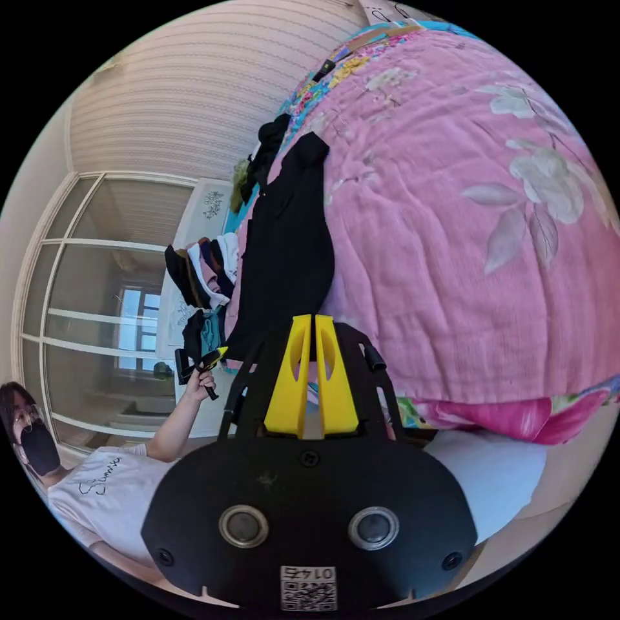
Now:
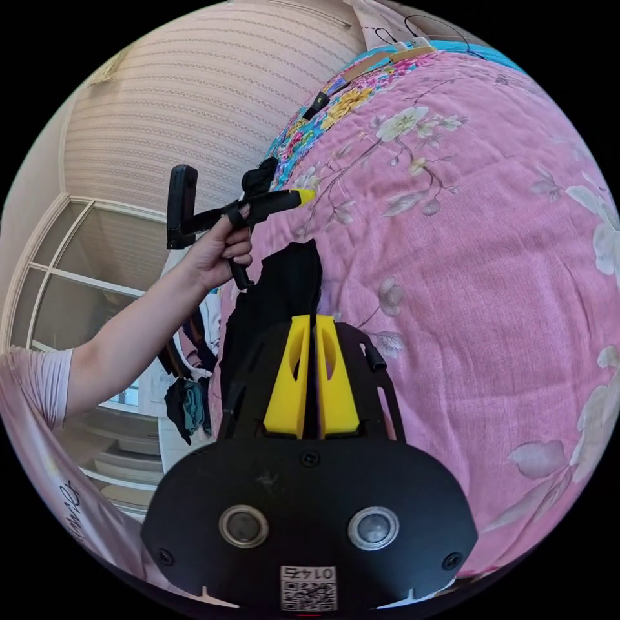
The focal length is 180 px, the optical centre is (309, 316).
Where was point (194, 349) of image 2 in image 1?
[213, 275]
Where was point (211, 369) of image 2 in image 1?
[229, 296]
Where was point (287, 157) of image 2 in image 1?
[299, 112]
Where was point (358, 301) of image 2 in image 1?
[350, 168]
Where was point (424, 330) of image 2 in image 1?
[386, 162]
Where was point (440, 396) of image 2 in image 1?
[400, 184]
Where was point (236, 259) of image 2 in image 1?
moved
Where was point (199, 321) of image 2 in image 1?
[218, 253]
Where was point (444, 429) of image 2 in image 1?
[407, 198]
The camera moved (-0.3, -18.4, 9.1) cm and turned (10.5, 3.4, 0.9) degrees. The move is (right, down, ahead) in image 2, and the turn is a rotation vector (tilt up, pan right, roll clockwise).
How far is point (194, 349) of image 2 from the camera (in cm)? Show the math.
In image 1: (213, 275)
Lens distortion: too large to triangulate
Estimated depth: about 67.1 cm
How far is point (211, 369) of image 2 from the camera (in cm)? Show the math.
In image 1: (229, 296)
Lens distortion: too large to triangulate
Estimated depth: about 73.2 cm
